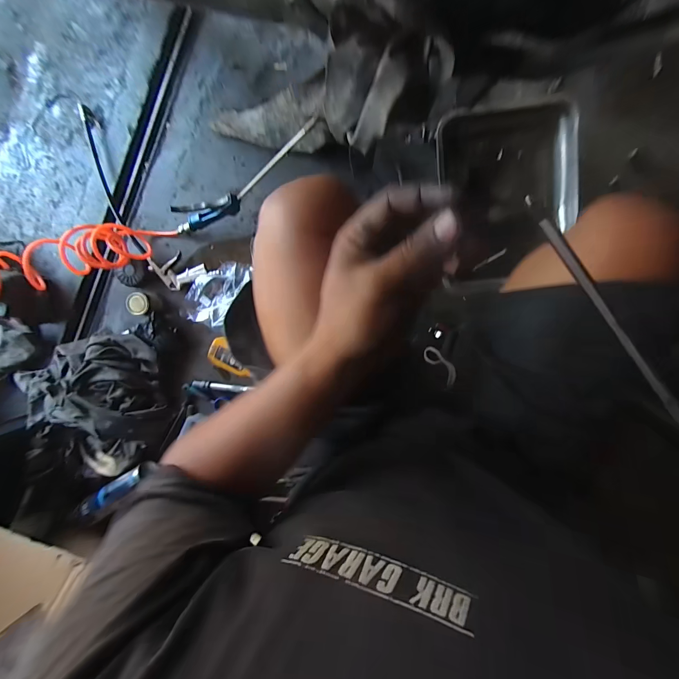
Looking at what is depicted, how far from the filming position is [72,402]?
657mm

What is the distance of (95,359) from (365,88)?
714 mm

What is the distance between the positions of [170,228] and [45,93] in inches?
15.85

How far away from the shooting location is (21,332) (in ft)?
2.414

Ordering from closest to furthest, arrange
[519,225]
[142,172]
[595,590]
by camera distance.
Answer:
[595,590]
[519,225]
[142,172]

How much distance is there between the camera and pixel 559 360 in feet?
1.020

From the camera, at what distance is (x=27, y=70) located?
2.310 ft

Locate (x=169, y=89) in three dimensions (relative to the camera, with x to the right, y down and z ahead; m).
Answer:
(-0.367, -0.541, 0.671)

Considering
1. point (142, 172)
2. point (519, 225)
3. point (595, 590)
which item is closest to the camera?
point (595, 590)

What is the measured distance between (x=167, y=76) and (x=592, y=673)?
1.048 m

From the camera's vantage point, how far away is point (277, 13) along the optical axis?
41.8 centimetres

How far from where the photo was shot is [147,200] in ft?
2.268

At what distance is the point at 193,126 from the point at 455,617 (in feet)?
2.871

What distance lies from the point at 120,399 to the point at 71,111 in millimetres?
666

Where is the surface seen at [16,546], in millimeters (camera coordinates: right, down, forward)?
(-635, 407, 610)

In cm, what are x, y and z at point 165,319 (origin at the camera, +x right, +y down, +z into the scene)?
(-38.5, -4.5, 68.4)

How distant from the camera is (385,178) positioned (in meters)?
0.634

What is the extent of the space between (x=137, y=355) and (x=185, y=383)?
117 millimetres

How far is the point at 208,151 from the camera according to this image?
676mm

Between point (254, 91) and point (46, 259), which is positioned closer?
point (254, 91)

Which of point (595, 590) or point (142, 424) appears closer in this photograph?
point (595, 590)

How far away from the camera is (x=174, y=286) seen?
0.703 m

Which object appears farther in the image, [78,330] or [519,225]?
[78,330]
